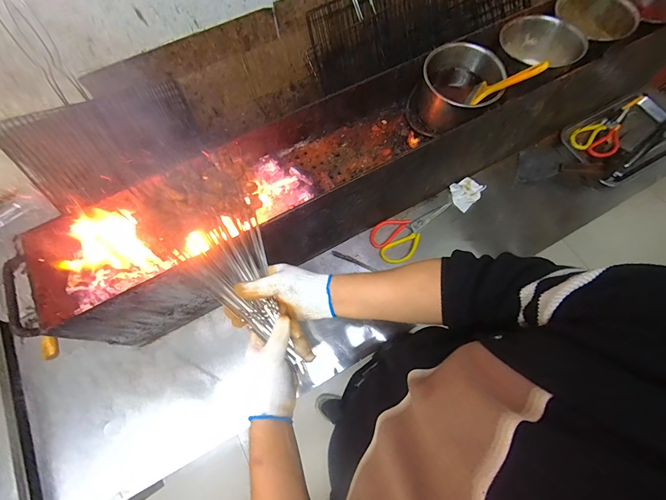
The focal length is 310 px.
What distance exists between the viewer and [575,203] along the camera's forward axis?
777 millimetres

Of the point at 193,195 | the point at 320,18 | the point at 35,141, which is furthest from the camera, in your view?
the point at 320,18

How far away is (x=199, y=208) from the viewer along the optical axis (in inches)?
18.81

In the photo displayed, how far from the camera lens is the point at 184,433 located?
645mm

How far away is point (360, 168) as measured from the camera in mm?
660

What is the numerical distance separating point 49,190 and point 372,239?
772 millimetres

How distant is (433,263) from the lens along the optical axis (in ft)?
1.422

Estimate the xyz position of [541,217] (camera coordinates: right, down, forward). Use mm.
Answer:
(526, -81, 792)

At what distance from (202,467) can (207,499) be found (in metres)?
0.128

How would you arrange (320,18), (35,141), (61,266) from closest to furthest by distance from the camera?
(61,266)
(35,141)
(320,18)

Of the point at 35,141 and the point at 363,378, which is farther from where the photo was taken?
the point at 35,141

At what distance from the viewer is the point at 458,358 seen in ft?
0.950

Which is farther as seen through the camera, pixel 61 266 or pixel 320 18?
pixel 320 18

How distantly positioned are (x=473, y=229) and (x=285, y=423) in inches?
24.09

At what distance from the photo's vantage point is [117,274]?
1.870 feet

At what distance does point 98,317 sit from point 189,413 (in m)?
0.292

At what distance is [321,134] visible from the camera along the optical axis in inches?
26.51

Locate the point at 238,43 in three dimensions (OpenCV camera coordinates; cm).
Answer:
(-23.8, -51.7, 78.8)

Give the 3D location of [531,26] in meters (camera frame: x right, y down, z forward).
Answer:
(0.430, -0.484, 0.680)

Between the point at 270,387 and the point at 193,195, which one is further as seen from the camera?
the point at 193,195

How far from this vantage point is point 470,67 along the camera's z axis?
64.3 cm

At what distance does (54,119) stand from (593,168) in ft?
4.038

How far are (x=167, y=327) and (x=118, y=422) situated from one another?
211 mm
